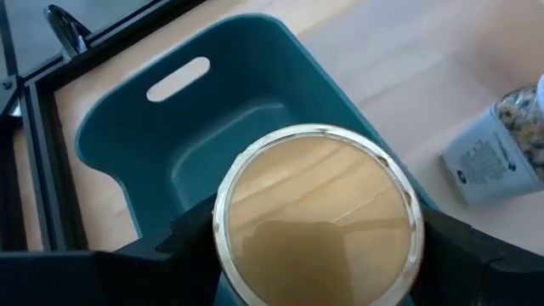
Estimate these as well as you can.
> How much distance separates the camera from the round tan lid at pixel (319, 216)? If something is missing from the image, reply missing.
8 cm
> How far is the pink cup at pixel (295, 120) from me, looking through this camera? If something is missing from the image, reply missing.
missing
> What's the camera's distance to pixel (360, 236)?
8 cm
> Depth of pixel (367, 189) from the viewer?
8 cm
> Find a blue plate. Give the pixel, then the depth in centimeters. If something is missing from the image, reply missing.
missing
